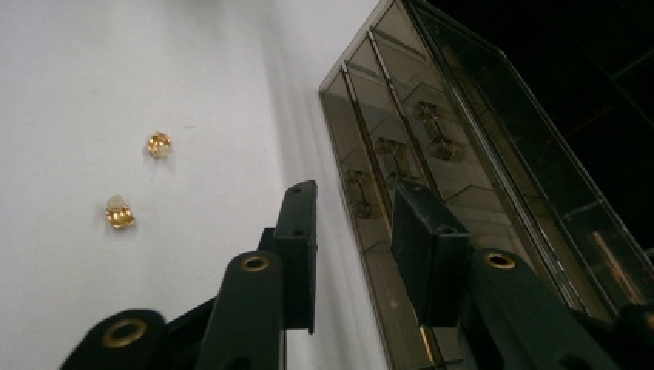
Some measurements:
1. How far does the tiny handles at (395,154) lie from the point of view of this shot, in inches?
around 8.1 in
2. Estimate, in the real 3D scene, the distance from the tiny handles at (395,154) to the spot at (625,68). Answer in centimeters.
around 192.3 cm
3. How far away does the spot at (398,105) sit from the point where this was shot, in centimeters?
around 21.0 cm
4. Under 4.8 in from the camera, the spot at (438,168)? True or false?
false
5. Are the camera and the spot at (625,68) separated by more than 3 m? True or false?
false
